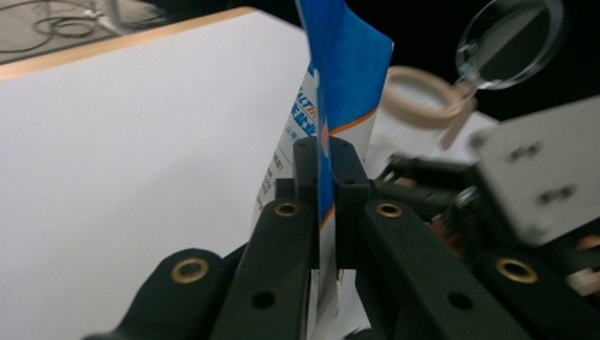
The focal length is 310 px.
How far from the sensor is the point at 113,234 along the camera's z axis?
0.225 metres

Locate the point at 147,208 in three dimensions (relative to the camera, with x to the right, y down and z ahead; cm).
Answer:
(-12.2, 3.1, 24.6)

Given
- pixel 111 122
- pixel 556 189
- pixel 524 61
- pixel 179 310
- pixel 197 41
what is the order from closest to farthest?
pixel 179 310 → pixel 556 189 → pixel 524 61 → pixel 111 122 → pixel 197 41

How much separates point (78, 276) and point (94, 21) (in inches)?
83.67

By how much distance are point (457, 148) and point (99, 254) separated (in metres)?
0.399

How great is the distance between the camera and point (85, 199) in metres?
0.241

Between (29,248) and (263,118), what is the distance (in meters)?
0.237

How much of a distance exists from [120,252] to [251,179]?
120mm

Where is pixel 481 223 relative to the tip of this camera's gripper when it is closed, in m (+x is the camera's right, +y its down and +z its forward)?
(0.077, 0.023, 0.034)

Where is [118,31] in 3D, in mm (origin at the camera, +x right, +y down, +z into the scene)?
(-1036, -788, 1735)

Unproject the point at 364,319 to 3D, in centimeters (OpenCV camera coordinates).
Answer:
(4.6, 10.7, 21.9)

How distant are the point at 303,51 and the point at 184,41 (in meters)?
0.184

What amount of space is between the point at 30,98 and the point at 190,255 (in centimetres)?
36.0

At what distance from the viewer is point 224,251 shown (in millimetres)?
233

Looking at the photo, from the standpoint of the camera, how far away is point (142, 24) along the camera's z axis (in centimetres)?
184.1

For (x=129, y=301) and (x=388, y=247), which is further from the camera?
(x=129, y=301)

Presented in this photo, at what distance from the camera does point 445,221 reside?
0.569 ft

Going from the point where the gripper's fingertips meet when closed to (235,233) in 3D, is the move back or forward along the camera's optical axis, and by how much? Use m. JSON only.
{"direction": "forward", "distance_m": 0.135}

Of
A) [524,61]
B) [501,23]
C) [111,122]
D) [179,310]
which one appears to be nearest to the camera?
[179,310]

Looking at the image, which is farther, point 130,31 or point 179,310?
point 130,31

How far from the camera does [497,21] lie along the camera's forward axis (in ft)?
0.907

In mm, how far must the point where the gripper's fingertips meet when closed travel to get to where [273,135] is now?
236

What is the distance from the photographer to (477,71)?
28.1cm

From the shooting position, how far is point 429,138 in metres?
0.272

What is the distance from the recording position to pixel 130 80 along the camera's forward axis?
361 mm

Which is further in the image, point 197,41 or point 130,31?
point 130,31

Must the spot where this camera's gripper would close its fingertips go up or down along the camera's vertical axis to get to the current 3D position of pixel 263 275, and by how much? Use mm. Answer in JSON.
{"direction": "down", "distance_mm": 18}
